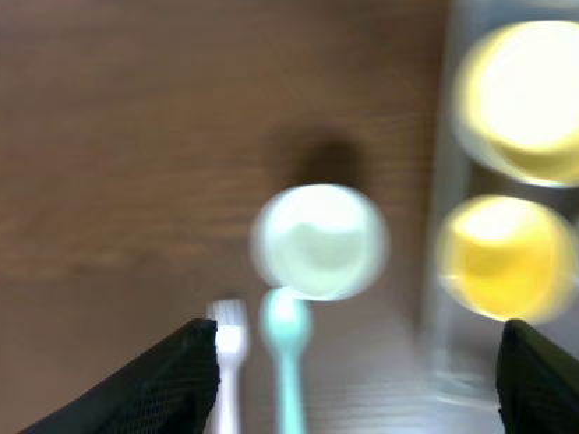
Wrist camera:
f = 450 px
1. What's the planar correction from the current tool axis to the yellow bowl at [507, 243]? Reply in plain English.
Move 115 millimetres right and 114 millimetres down.
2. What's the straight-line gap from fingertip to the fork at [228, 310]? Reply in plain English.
305 millimetres in a straight line.
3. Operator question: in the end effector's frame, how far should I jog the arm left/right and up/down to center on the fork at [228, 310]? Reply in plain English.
It's 101 millimetres left and 187 millimetres down.
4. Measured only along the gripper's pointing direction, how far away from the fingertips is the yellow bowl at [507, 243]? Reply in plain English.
Around 209 millimetres forward.
